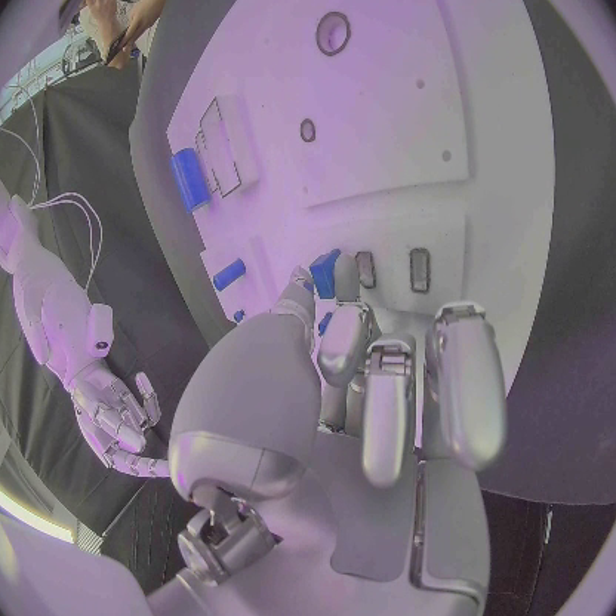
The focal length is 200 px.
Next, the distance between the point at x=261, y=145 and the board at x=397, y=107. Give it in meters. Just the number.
0.113
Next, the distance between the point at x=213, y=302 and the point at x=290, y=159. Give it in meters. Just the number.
0.352
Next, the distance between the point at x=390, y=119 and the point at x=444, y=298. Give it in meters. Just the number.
0.089
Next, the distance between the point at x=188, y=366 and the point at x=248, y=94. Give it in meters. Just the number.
1.328
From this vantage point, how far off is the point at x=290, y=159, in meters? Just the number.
0.135
